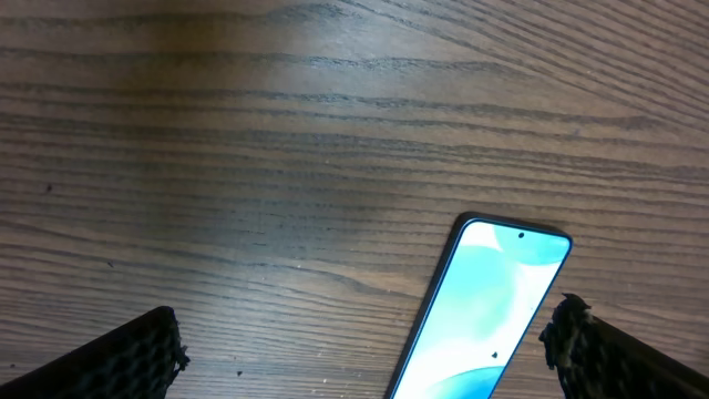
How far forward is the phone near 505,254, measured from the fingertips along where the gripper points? It's 0.099 m.
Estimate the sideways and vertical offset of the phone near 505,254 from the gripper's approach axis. Move the gripper 0.086 m to the right and 0.045 m down.
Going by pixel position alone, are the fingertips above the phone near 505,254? No.
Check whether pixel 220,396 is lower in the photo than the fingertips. Yes.
